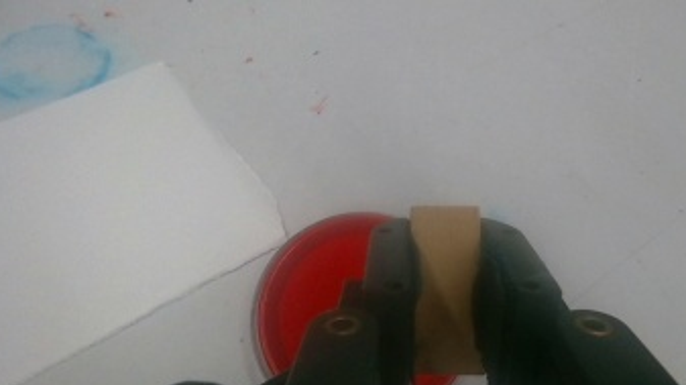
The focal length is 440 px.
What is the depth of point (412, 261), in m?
0.09
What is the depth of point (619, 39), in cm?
25.2
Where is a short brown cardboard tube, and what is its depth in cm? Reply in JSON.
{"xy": [444, 284], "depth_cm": 9.7}
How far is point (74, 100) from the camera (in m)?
0.19
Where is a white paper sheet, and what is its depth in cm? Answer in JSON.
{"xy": [86, 204], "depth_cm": 17.4}
